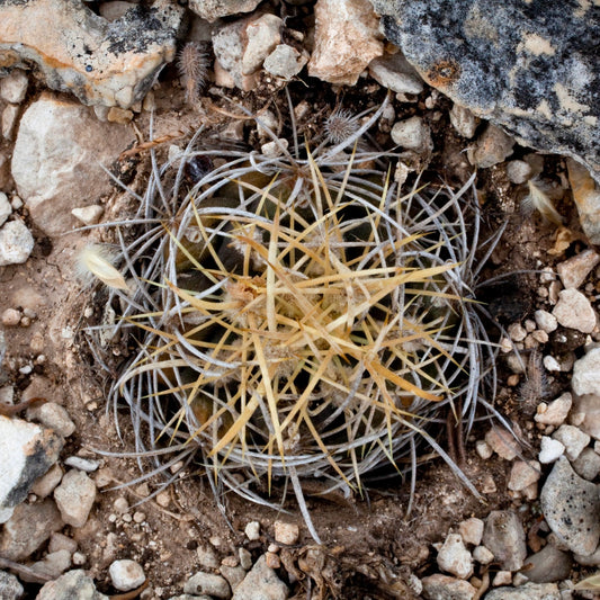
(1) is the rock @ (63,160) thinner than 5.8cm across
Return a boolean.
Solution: True
